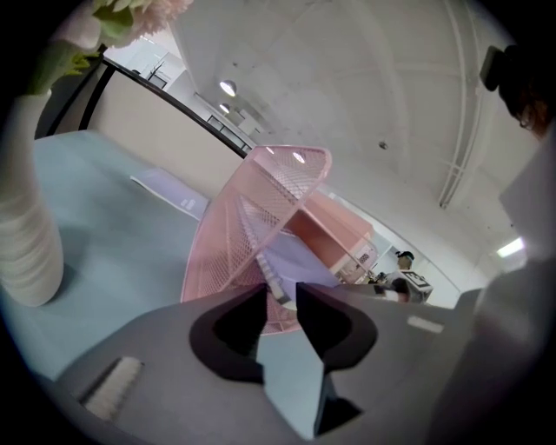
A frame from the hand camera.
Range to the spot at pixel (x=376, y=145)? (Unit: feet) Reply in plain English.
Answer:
The spot at pixel (x=376, y=145) lies at roughly 9 ft from the camera.
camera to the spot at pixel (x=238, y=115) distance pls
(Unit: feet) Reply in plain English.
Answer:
The distance between the lens and the spot at pixel (x=238, y=115) is 15 ft.
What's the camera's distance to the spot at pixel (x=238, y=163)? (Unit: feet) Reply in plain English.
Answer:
The distance between the lens and the spot at pixel (x=238, y=163) is 2 ft.
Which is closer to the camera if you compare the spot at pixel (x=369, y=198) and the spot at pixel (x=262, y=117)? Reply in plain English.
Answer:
Between the spot at pixel (x=369, y=198) and the spot at pixel (x=262, y=117), the one more in the foreground is the spot at pixel (x=369, y=198).
